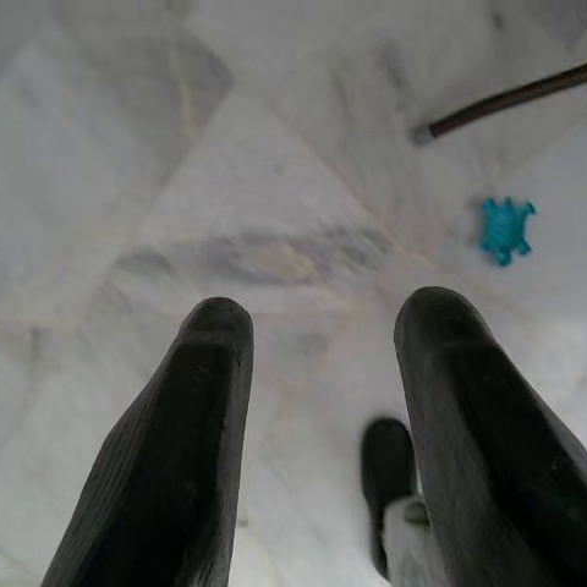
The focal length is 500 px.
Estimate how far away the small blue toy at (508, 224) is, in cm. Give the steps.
Real span ≈ 8.8 cm
Edges: (506, 266), (510, 199)
Span in pixels = √((510 − 506)² + (266 − 199)²) = 67 px
Distance from the camera = focal length × real span ÷ span in pixels = 500 × 8.8 ÷ 67 = 65.7 cm
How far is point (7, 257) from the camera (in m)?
0.724
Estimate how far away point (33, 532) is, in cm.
66.2
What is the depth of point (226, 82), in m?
0.724
